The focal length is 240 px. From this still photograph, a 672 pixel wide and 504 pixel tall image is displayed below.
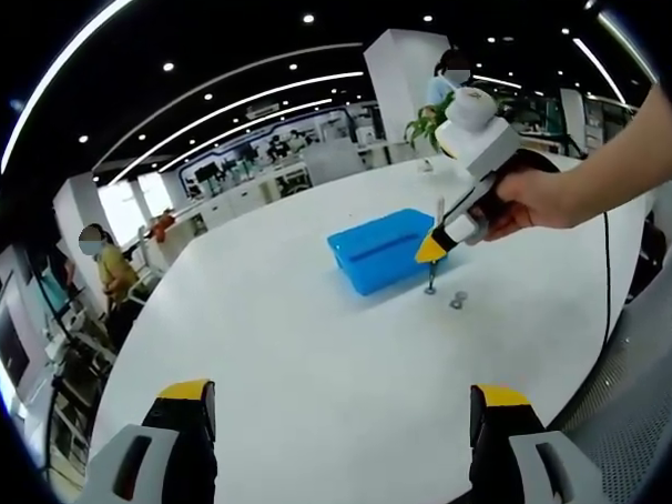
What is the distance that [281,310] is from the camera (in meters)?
0.344

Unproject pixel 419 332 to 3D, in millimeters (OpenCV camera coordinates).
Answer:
(93, 88, 237)

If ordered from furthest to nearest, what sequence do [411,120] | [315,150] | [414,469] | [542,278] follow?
[411,120]
[315,150]
[542,278]
[414,469]

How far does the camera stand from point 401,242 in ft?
1.349

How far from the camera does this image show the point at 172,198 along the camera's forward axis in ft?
16.529

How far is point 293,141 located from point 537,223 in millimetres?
5520

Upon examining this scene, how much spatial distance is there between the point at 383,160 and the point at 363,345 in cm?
413.2

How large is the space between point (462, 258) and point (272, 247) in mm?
442

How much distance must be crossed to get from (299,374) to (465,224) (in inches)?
9.14

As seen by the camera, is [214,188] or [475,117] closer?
[475,117]

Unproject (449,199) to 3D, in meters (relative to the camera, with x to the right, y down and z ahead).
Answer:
(0.294, -0.143, 0.552)

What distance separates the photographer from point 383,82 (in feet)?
9.522

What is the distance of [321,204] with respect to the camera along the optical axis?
79.1 centimetres

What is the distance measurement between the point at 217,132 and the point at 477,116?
6126 millimetres

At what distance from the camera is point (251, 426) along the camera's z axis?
0.593 feet

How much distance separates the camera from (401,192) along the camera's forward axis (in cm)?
68.7

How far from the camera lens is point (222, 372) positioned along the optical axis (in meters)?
0.256

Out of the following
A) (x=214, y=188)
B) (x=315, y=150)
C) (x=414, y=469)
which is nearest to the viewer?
(x=414, y=469)

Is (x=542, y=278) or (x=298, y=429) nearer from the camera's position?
(x=298, y=429)

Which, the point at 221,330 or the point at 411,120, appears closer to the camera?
the point at 221,330

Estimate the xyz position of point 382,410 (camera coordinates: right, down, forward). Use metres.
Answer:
(0.040, 0.140, 0.171)

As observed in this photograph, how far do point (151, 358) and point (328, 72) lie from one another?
521.6 cm

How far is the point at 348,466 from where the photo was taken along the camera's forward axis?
13.0 centimetres
